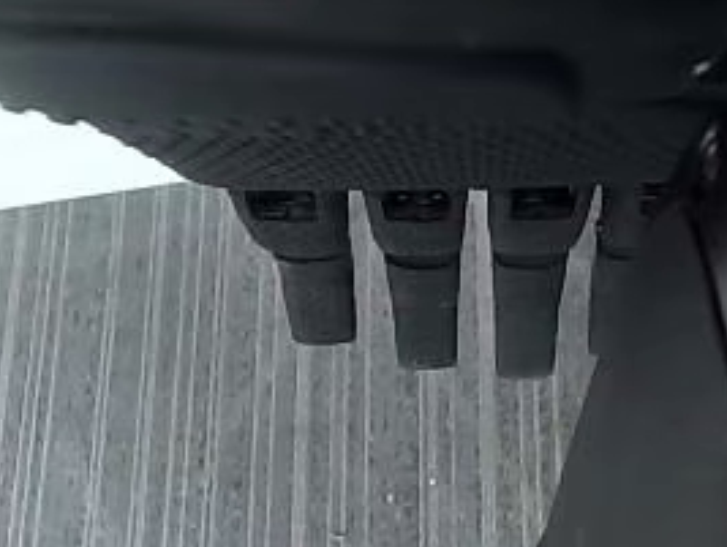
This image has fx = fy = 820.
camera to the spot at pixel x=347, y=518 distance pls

23.9 inches, roughly.

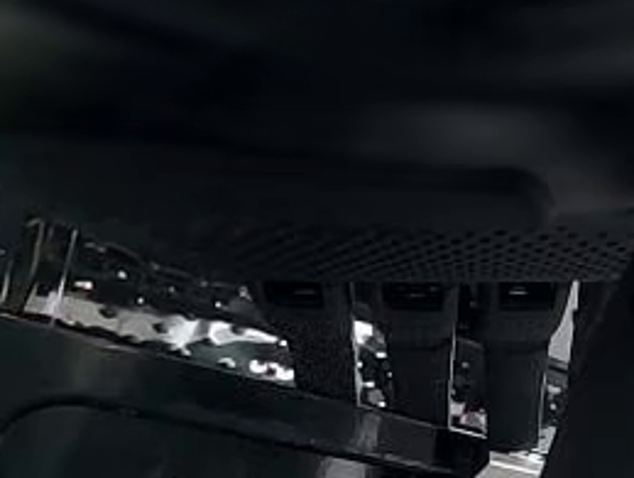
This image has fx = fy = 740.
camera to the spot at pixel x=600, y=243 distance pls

3.2 inches, roughly.

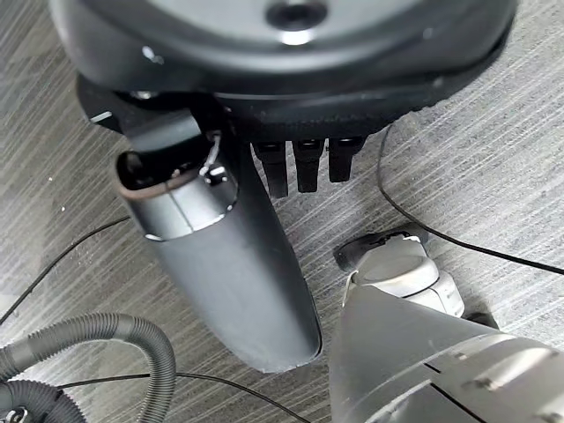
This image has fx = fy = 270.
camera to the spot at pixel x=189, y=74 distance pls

1.9 inches, roughly.

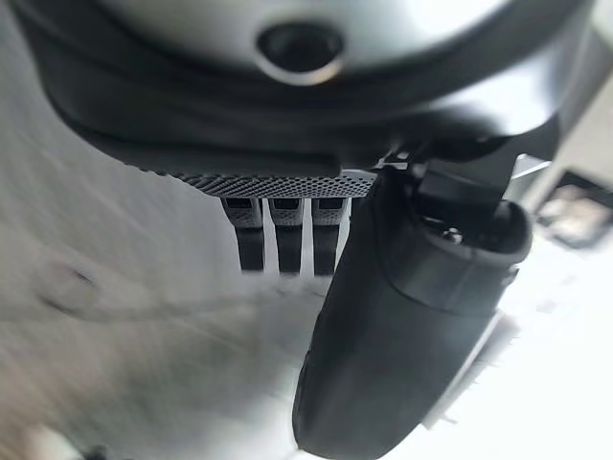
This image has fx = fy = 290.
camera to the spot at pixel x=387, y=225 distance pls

2.4 inches, roughly.

